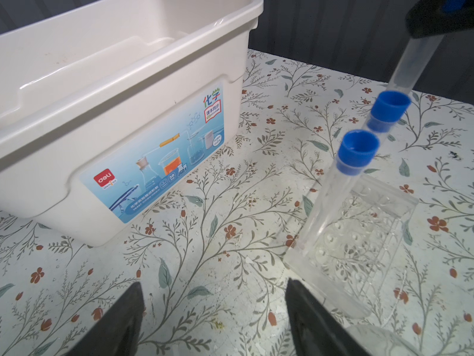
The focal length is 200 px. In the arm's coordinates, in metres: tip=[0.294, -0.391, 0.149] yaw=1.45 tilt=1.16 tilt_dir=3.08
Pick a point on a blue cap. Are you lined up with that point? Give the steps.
Blue cap: at (359, 144)
Spot straight below the gripper: (229, 325)
Error right in the image ≈ 0.078 m
Error up in the image ≈ 0.055 m
Image right, in the arm's axes = (cos(yaw), sin(yaw)) = (cos(1.45), sin(1.45)) = (0.121, 0.993)
Image up, in the arm's axes = (-sin(yaw), cos(yaw)) = (-0.993, 0.121)
Move = error right · image right + error up · image up = 0.078 · (0.121, 0.993) + 0.055 · (-0.993, 0.121) = (-0.045, 0.084) m
Goal = tip + move = (0.294, -0.391) + (-0.045, 0.084) = (0.249, -0.307) m
Distance to move = √((-0.045)² + 0.084²) = 0.095 m
Lined up (within 0.02 m)? 0.095 ≥ 0.02, so no
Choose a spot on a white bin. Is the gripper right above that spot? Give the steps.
White bin: at (99, 88)
Spot straight below the gripper: (229, 325)
Error right in the image ≈ -0.074 m
Error up in the image ≈ 0.113 m
Image right, in the arm's axes = (cos(yaw), sin(yaw)) = (cos(1.45), sin(1.45)) = (0.121, 0.993)
Image up, in the arm's axes = (-sin(yaw), cos(yaw)) = (-0.993, 0.121)
Move = error right · image right + error up · image up = -0.074 · (0.121, 0.993) + 0.113 · (-0.993, 0.121) = (-0.121, -0.060) m
Goal = tip + move = (0.294, -0.391) + (-0.121, -0.060) = (0.173, -0.451) m
Distance to move = √((-0.121)² + (-0.060)²) = 0.135 m
Lined up (within 0.02 m)? 0.135 ≥ 0.02, so no
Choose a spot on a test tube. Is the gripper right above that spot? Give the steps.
Test tube: at (391, 105)
Spot straight below the gripper: (229, 325)
Error right in the image ≈ 0.102 m
Error up in the image ≈ 0.077 m
Image right, in the arm's axes = (cos(yaw), sin(yaw)) = (cos(1.45), sin(1.45)) = (0.121, 0.993)
Image up, in the arm's axes = (-sin(yaw), cos(yaw)) = (-0.993, 0.121)
Move = error right · image right + error up · image up = 0.102 · (0.121, 0.993) + 0.077 · (-0.993, 0.121) = (-0.064, 0.111) m
Goal = tip + move = (0.294, -0.391) + (-0.064, 0.111) = (0.230, -0.280) m
Distance to move = √((-0.064)² + 0.111²) = 0.128 m
Lined up (within 0.02 m)? 0.128 ≥ 0.02, so no
